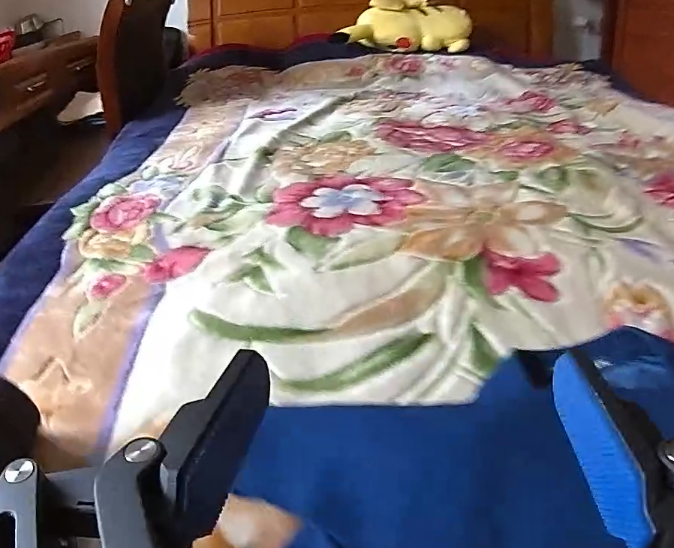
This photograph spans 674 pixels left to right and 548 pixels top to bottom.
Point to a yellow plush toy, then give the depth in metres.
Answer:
(415, 26), 1.368 metres

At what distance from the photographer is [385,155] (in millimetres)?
759

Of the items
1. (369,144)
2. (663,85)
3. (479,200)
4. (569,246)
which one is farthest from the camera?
(663,85)

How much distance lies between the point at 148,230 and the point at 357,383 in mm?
376

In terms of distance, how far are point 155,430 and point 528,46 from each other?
6.122ft

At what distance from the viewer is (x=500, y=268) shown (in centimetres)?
46.1

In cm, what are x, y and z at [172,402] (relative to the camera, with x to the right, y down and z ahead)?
(-12.9, 9.9, 33.4)

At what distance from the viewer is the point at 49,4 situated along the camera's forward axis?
1.450m

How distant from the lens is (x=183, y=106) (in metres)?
1.118

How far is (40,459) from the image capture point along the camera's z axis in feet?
0.923

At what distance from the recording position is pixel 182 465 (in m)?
0.077

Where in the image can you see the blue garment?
[467,525]

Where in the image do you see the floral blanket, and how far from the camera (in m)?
(392, 203), 0.598 m

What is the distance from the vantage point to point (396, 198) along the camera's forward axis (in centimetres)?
60.7

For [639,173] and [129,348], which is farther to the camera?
[639,173]

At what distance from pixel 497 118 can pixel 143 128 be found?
2.678 feet

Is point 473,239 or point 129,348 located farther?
point 473,239

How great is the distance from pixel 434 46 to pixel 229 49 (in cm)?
69.2

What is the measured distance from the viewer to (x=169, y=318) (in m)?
0.420

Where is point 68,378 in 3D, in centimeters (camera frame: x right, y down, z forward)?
(-23.9, 9.4, 35.4)
